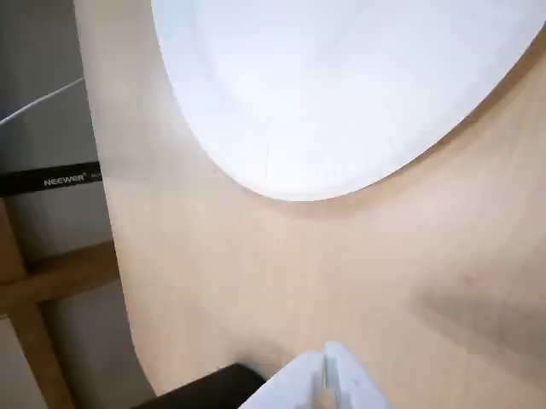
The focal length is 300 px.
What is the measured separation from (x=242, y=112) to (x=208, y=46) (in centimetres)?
3.7

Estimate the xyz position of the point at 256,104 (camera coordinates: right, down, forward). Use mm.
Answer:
(3, -53, 131)

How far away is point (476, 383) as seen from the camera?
3.92 inches

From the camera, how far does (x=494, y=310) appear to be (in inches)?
3.56

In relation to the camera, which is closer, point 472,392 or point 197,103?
point 472,392

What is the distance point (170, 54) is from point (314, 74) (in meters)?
0.096

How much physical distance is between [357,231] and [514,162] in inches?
2.03

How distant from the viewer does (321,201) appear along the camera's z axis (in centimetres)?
12.4

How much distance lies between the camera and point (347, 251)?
12.2cm

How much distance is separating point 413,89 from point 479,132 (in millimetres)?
22

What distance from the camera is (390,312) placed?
116 millimetres

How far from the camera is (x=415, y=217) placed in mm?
100

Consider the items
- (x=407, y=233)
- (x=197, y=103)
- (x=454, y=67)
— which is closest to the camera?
(x=454, y=67)

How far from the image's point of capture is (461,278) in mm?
95

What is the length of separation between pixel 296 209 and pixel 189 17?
108 mm

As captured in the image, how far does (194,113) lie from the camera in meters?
0.162

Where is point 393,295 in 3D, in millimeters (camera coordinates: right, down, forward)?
(55, 27, 113)

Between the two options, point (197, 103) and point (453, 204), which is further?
point (197, 103)

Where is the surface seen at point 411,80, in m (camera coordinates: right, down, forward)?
(0.046, -0.040, 0.083)

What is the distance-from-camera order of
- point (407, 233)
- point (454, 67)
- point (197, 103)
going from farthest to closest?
point (197, 103) → point (407, 233) → point (454, 67)

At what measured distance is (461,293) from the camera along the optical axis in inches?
3.77

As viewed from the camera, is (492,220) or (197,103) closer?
(492,220)

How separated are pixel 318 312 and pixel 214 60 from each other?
0.130m
